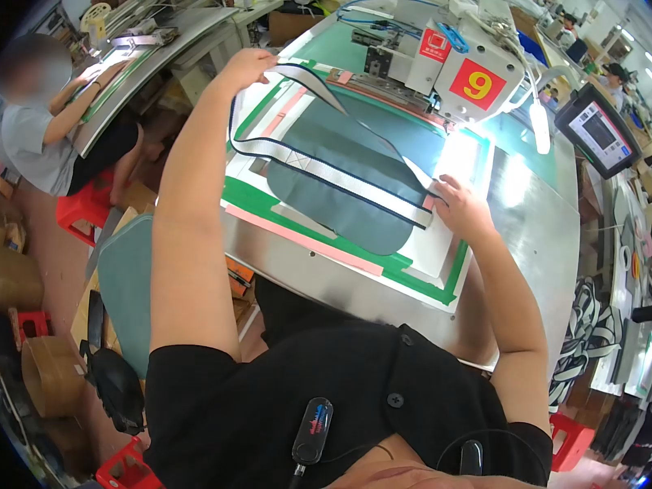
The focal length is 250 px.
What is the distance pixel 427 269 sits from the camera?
1.289 ft

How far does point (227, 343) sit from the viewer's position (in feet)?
0.65

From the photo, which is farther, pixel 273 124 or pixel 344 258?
pixel 273 124

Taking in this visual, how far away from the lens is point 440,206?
395mm

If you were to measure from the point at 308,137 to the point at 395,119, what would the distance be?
0.18m

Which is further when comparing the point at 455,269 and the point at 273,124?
the point at 273,124

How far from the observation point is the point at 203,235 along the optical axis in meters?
0.24

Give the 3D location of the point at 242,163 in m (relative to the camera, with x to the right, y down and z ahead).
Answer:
(-0.156, -0.149, 0.431)

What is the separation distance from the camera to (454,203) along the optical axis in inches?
13.93

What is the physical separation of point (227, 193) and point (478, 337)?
0.53 m

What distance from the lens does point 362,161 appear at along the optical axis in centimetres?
43.0

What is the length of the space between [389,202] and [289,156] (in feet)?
0.64

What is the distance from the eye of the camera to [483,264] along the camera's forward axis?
1.080 ft

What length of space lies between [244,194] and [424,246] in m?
0.32

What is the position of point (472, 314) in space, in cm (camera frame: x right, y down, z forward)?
(26.7, 13.1, 39.4)

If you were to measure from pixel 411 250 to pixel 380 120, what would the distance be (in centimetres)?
27.3

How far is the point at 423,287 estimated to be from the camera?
0.39 metres

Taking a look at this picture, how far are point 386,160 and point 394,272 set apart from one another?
204mm

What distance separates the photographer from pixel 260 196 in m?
0.42

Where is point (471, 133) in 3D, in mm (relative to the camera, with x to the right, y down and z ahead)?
(318, -245, 450)
